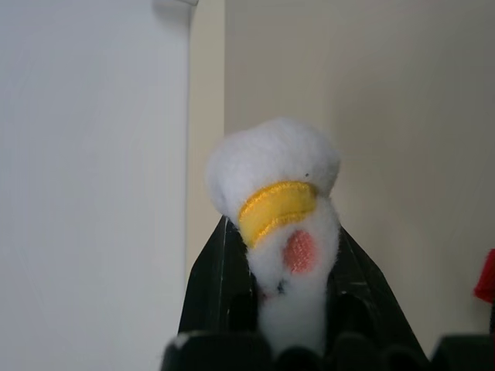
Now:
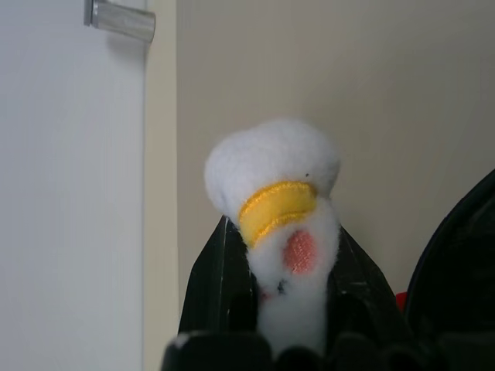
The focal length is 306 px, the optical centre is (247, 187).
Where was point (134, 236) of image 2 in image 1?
[178, 198]
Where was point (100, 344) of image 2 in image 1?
[145, 298]
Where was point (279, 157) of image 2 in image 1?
moved
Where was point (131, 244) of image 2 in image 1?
[175, 205]
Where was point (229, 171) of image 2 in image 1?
moved
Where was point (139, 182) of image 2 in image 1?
[183, 145]
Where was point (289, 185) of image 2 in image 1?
moved
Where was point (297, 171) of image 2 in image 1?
moved
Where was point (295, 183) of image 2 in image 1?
moved
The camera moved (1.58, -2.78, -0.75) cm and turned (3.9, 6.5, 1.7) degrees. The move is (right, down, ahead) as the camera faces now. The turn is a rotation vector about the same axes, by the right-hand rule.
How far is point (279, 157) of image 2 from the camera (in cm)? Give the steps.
In image 1: it moved, so can't triangulate
Estimated depth: about 6.3 cm
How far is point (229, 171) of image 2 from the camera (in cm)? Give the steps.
In image 1: it moved, so can't triangulate
Estimated depth: about 6.6 cm
